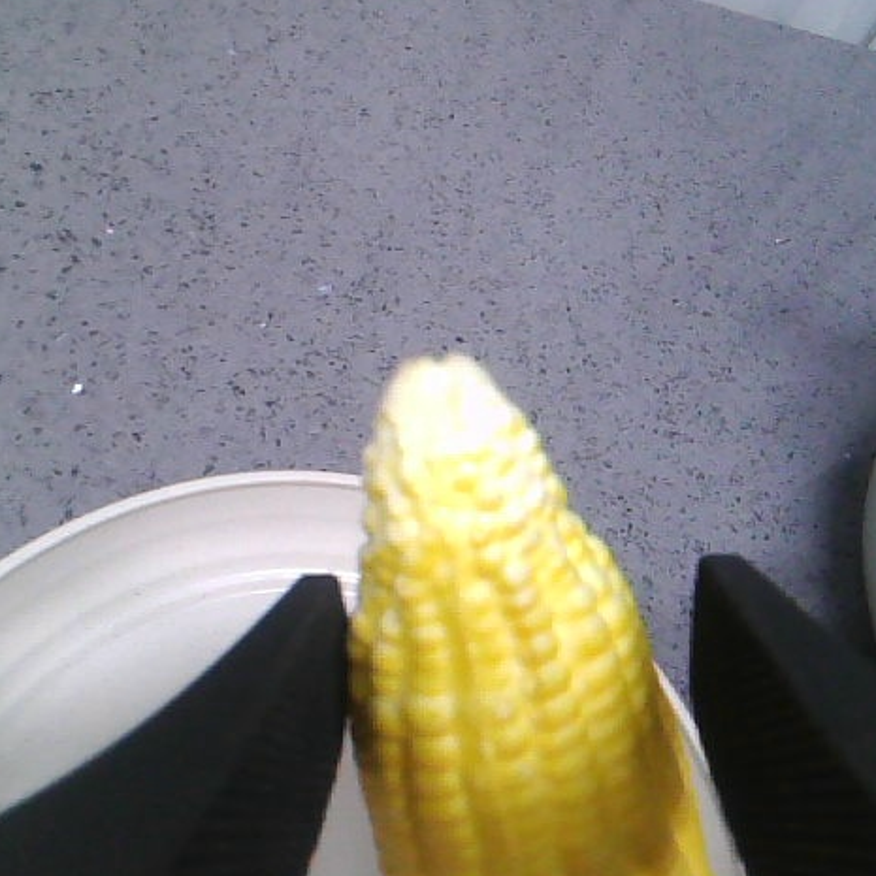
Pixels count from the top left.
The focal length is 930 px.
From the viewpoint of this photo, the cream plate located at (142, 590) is 21.3 cm away.
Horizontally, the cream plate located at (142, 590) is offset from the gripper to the left.
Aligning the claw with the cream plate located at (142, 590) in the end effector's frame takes 8.4 cm left and 4.9 cm down.
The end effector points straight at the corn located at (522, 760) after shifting 0.0 cm right and 0.7 cm down.
